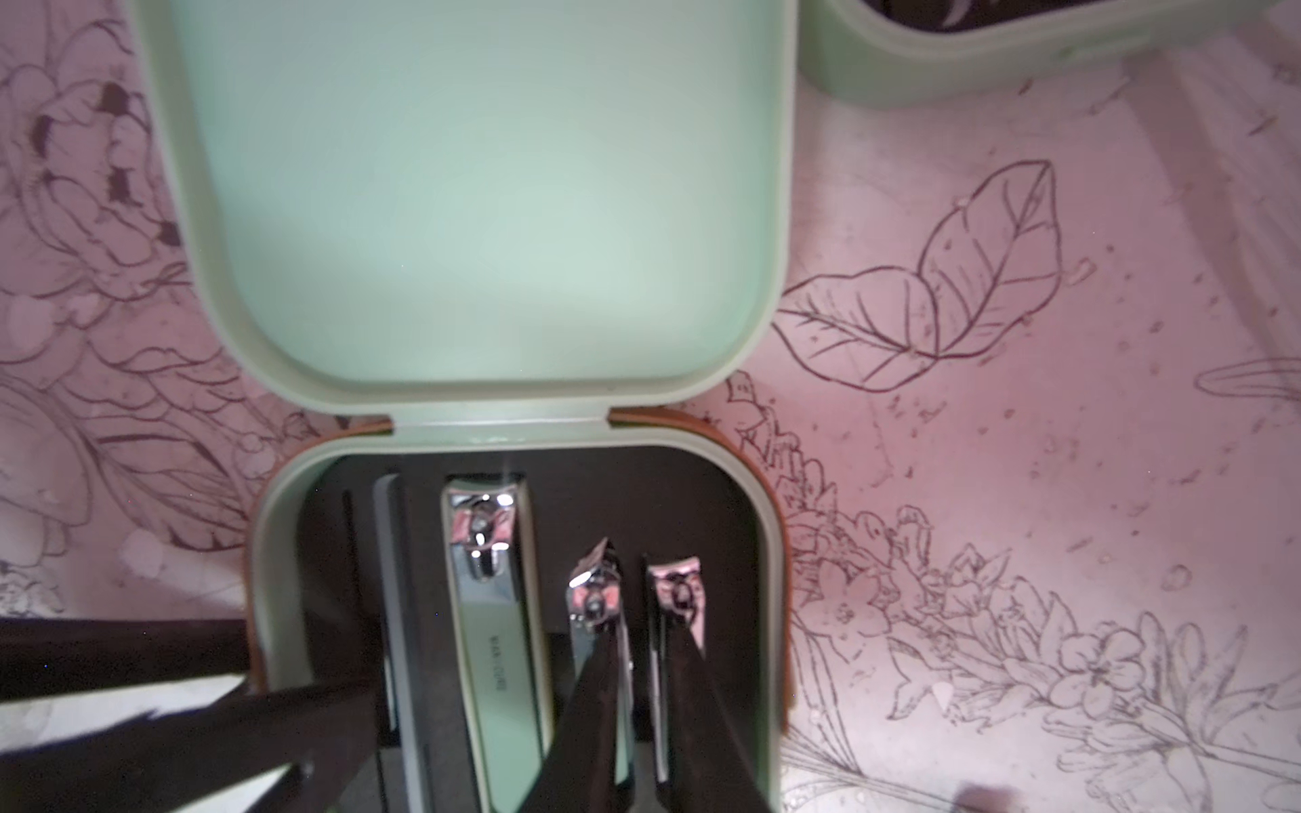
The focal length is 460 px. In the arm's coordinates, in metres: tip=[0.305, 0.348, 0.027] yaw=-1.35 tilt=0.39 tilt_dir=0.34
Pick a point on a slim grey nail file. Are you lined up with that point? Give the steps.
Slim grey nail file: at (391, 564)
Spot straight below the gripper: (643, 646)
Gap right in the picture ~ -0.054 m
Gap up in the picture ~ 0.017 m
Picture right, in the arm's axes = (cos(yaw), sin(yaw)) = (cos(-1.35), sin(-1.35)) = (0.219, -0.976)
Picture up, in the arm's axes = (-sin(yaw), cos(yaw)) = (0.976, 0.219)
Move = gap right * picture right + gap up * picture up = -0.054 * (0.219, -0.976) + 0.017 * (0.976, 0.219) = (0.005, 0.056) m
New position = tip + move = (0.305, 0.348) + (0.005, 0.056) = (0.310, 0.404) m
Length of the move = sqrt(0.005**2 + 0.056**2) = 0.056 m
Lined up (within 0.02 m)? 0.056 >= 0.02, so no
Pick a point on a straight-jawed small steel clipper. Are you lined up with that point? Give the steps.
Straight-jawed small steel clipper: at (676, 585)
Spot straight below the gripper: (643, 646)
Gap right in the picture ~ 0.007 m
Gap up in the picture ~ 0.013 m
Picture right, in the arm's axes = (cos(yaw), sin(yaw)) = (cos(-1.35), sin(-1.35)) = (0.219, -0.976)
Picture up, in the arm's axes = (-sin(yaw), cos(yaw)) = (0.976, 0.219)
Move = gap right * picture right + gap up * picture up = 0.007 * (0.219, -0.976) + 0.013 * (0.976, 0.219) = (0.014, -0.004) m
New position = tip + move = (0.305, 0.348) + (0.014, -0.004) = (0.319, 0.344) m
Length of the move = sqrt(0.014**2 + (-0.004)**2) = 0.015 m
Lined up (within 0.02 m)? 0.015 < 0.02, so yes
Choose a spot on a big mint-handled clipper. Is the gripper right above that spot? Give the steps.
Big mint-handled clipper: at (492, 633)
Spot straight below the gripper: (643, 646)
Gap right in the picture ~ -0.032 m
Gap up in the picture ~ 0.004 m
Picture right, in the arm's axes = (cos(yaw), sin(yaw)) = (cos(-1.35), sin(-1.35)) = (0.219, -0.976)
Picture up, in the arm's axes = (-sin(yaw), cos(yaw)) = (0.976, 0.219)
Move = gap right * picture right + gap up * picture up = -0.032 * (0.219, -0.976) + 0.004 * (0.976, 0.219) = (-0.003, 0.032) m
New position = tip + move = (0.305, 0.348) + (-0.003, 0.032) = (0.302, 0.380) m
Length of the move = sqrt((-0.003)**2 + 0.032**2) = 0.032 m
Lined up (within 0.02 m)? 0.032 >= 0.02, so no
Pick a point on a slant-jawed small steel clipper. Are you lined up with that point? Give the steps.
Slant-jawed small steel clipper: at (596, 585)
Spot straight below the gripper: (643, 646)
Gap right in the picture ~ -0.010 m
Gap up in the picture ~ 0.014 m
Picture right, in the arm's axes = (cos(yaw), sin(yaw)) = (cos(-1.35), sin(-1.35)) = (0.219, -0.976)
Picture up, in the arm's axes = (-sin(yaw), cos(yaw)) = (0.976, 0.219)
Move = gap right * picture right + gap up * picture up = -0.010 * (0.219, -0.976) + 0.014 * (0.976, 0.219) = (0.011, 0.013) m
New position = tip + move = (0.305, 0.348) + (0.011, 0.013) = (0.316, 0.361) m
Length of the move = sqrt(0.011**2 + 0.013**2) = 0.017 m
Lined up (within 0.02 m)? 0.017 < 0.02, so yes
